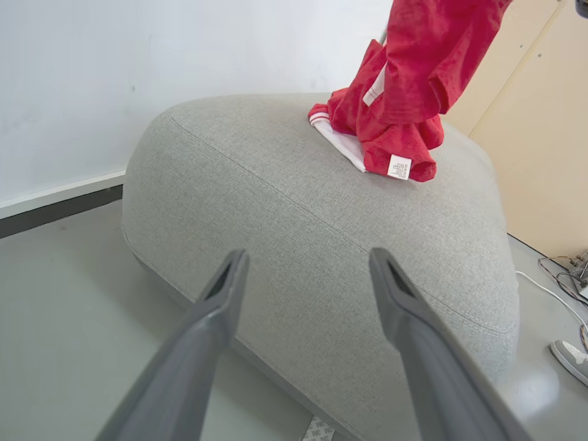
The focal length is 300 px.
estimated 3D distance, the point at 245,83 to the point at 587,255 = 63.5 inches.
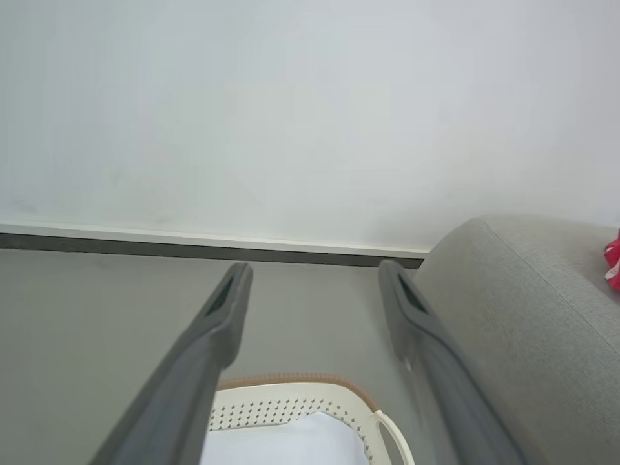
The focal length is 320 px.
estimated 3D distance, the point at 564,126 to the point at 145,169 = 38.0 inches.
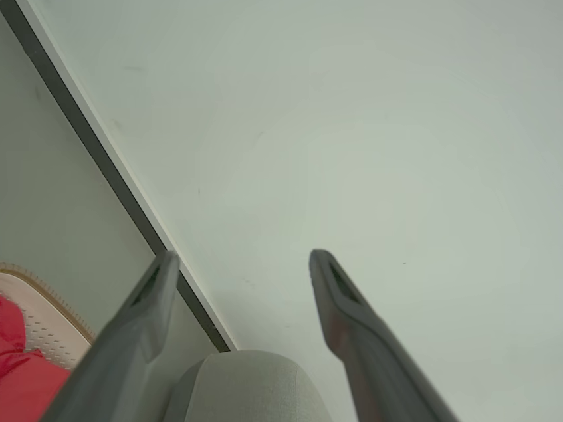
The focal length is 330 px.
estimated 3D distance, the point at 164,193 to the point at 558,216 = 33.5 inches.
